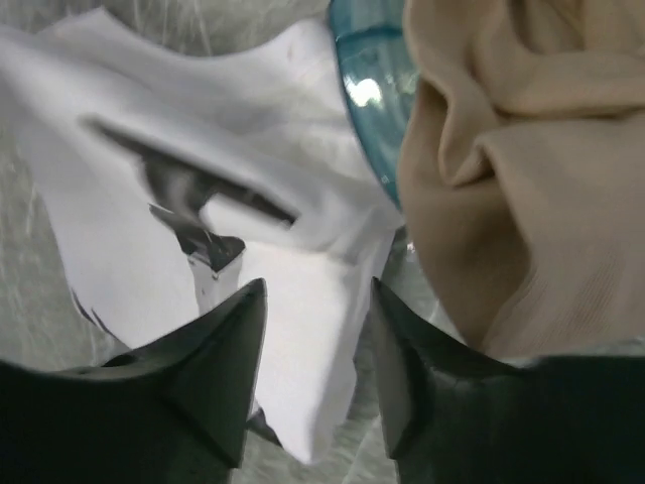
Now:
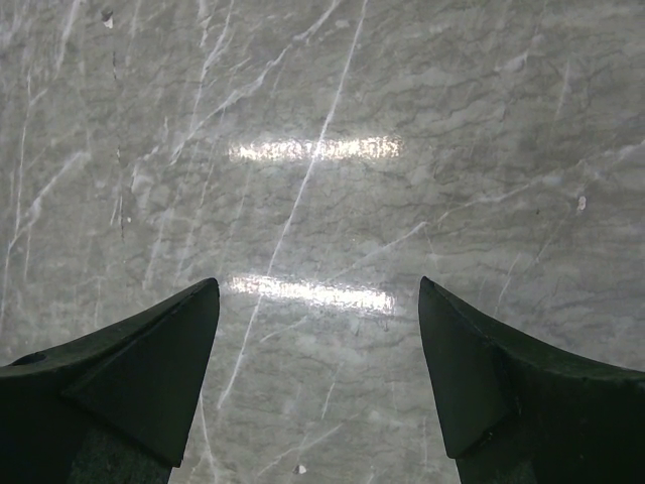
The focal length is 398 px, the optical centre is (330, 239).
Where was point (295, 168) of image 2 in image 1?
hidden
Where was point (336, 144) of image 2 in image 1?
hidden
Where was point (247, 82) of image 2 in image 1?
hidden
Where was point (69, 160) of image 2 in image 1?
hidden
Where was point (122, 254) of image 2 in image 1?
hidden
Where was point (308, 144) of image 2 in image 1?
hidden
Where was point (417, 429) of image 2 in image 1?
out of view
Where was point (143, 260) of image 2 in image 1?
hidden
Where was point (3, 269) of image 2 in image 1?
hidden
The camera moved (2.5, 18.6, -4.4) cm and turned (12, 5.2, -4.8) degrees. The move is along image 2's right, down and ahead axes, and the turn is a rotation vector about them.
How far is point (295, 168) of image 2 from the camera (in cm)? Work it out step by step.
In image 1: hidden, so can't triangulate
Depth ~ 27.0 cm
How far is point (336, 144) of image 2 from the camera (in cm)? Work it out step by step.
In image 1: hidden, so can't triangulate
Depth ~ 25.7 cm
